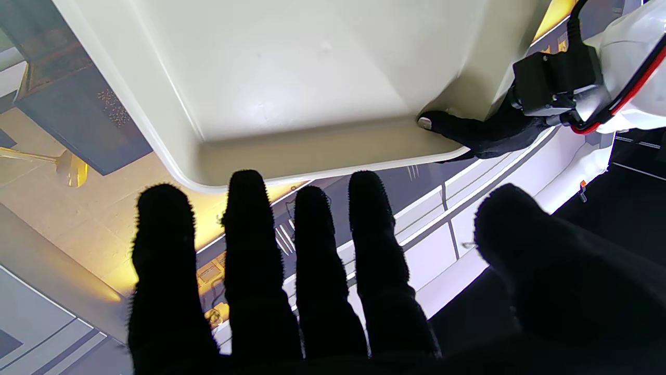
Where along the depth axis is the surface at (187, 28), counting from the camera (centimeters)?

23.3 cm

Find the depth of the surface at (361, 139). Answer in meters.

0.326 m

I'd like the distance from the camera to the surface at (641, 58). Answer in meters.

0.190 m

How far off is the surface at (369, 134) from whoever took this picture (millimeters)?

331 mm

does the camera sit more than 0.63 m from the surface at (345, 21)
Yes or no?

no

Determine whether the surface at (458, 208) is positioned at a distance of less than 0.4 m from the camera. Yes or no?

no

